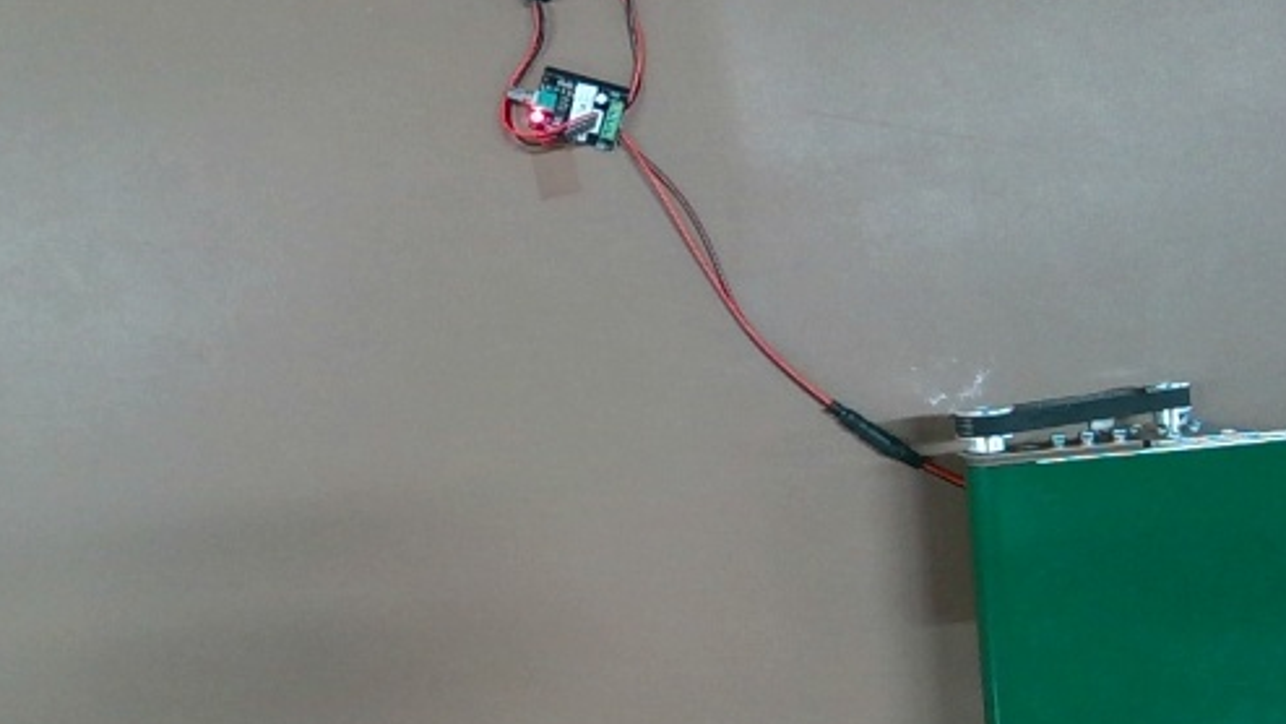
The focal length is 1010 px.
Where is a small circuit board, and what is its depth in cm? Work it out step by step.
Position in the image: (587, 108)
Edges: (535, 97), (620, 121)
Size in pixels = √((620 - 535)² + (121 - 97)²) = 88 px
Physical size ≈ 4.8 cm
Depth = focal length × physical size / size in pixels = 1010 × 4.8 / 88 = 55.1 cm
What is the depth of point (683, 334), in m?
0.57
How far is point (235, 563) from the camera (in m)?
0.61
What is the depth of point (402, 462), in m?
0.59
